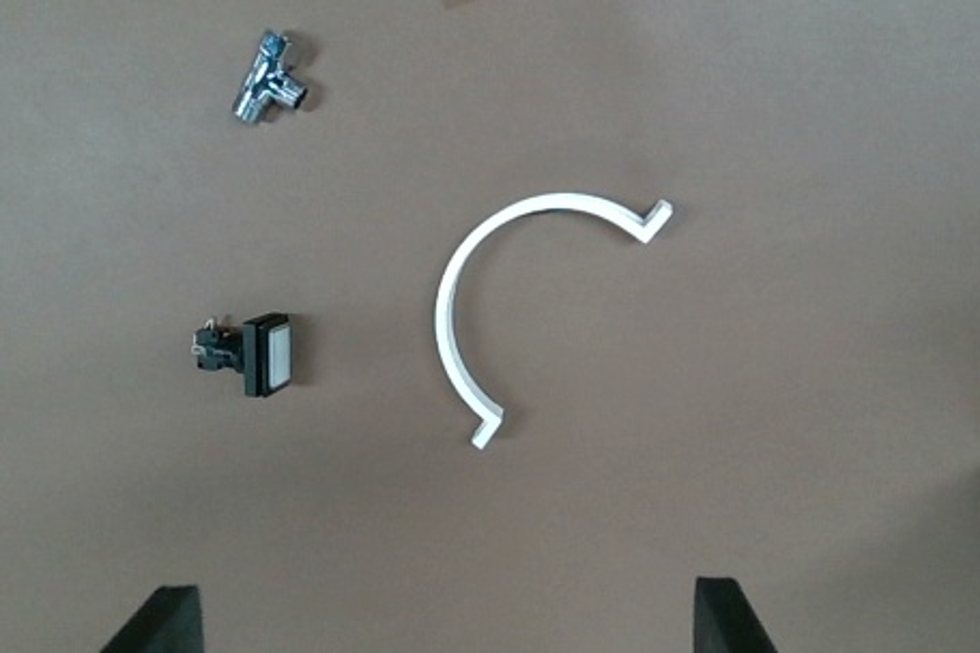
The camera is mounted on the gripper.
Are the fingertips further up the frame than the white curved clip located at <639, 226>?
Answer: No
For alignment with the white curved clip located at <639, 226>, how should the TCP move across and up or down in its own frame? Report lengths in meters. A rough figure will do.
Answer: Right 0.09 meters and up 0.07 meters
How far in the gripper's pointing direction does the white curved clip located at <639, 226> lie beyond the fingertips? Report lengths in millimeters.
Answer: About 353 millimeters
